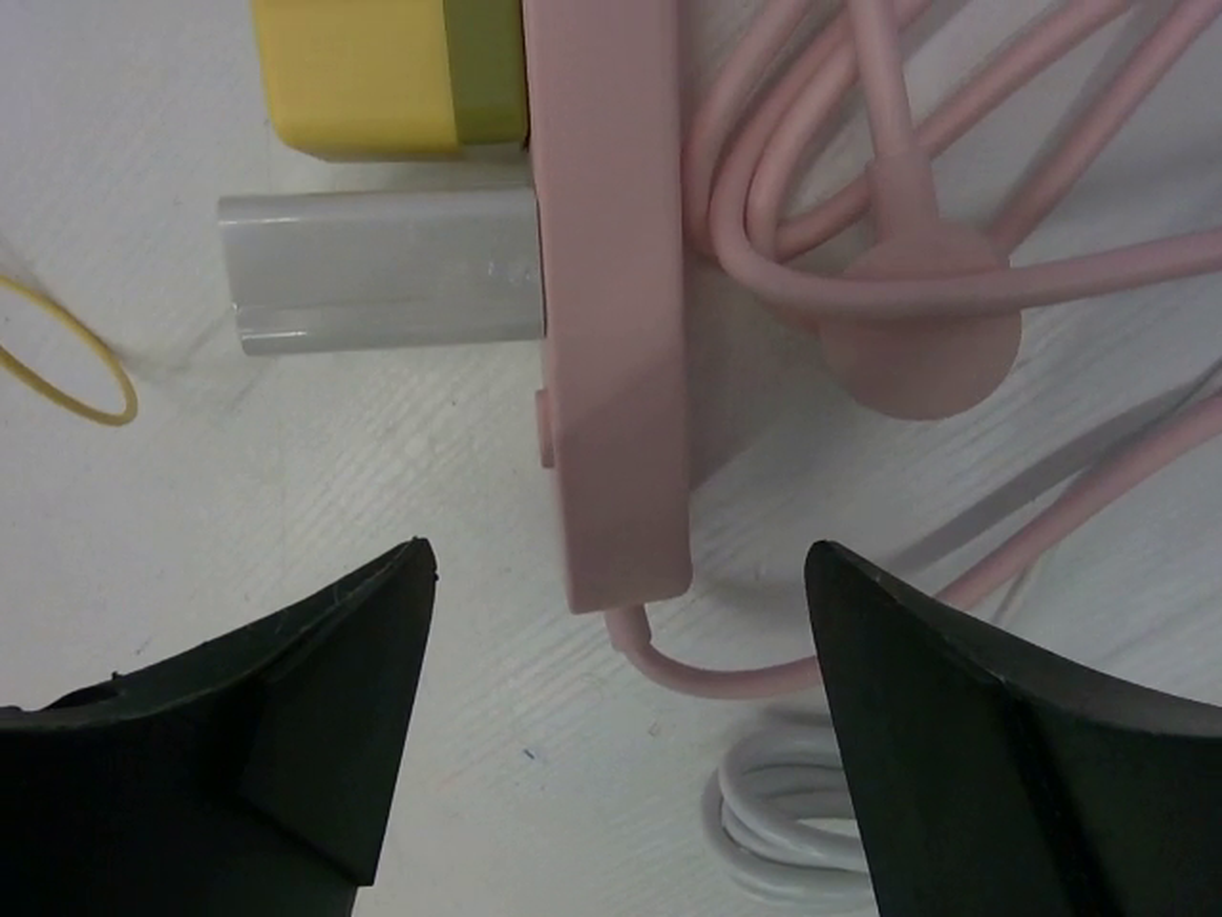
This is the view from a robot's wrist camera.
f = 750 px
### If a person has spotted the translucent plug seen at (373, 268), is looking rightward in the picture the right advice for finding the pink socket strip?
Yes

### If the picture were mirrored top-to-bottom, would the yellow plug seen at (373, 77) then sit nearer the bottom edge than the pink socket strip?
Yes

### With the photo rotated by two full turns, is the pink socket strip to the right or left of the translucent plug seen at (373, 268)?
Right

